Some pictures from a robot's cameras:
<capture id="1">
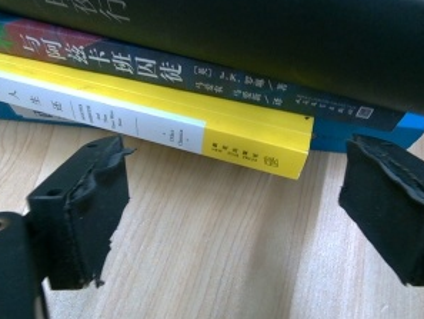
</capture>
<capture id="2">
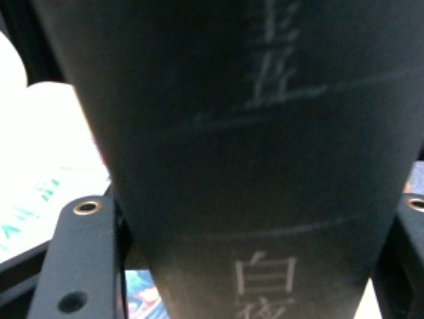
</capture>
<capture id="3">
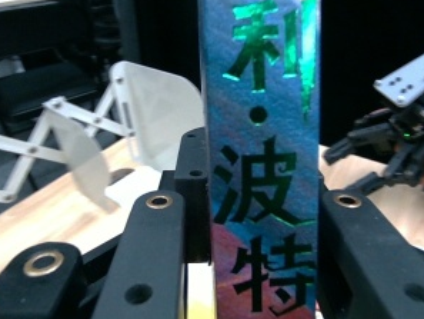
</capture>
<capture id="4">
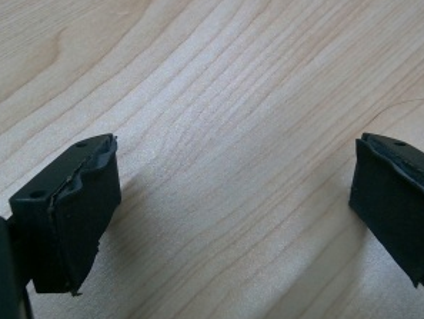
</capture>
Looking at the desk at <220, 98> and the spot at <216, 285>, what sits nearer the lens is the spot at <216, 285>.
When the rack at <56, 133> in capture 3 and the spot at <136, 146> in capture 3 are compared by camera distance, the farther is the spot at <136, 146> in capture 3.
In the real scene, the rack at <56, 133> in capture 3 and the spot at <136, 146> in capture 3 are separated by 137mm, point to point.
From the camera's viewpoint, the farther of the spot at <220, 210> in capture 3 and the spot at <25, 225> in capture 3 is the spot at <25, 225> in capture 3.
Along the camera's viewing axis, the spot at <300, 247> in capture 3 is 67mm out.
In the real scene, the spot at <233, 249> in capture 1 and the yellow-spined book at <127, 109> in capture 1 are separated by 76mm, point to point.
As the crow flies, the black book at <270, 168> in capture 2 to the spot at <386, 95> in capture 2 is 18mm.
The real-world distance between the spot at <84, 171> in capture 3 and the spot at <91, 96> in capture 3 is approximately 1076mm.
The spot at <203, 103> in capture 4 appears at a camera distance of 119mm.
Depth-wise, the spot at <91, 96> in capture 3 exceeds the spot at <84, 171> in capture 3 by 971mm.
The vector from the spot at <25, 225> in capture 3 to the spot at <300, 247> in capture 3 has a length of 435mm.
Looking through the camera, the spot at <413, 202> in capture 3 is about 423mm away.
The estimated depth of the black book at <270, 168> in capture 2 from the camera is 45mm.
